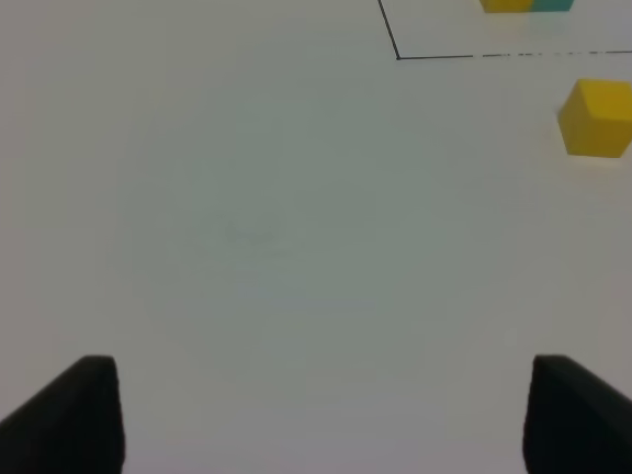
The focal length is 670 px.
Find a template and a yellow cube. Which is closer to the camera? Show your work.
Template: pixel (438, 52), depth ~ 55.5 cm
Yellow cube: pixel (600, 117), depth ~ 46.7 cm
Depths: 46.7 < 55.5
Closer: yellow cube
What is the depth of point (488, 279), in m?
0.421
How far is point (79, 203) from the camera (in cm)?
43.7
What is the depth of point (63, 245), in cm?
41.7
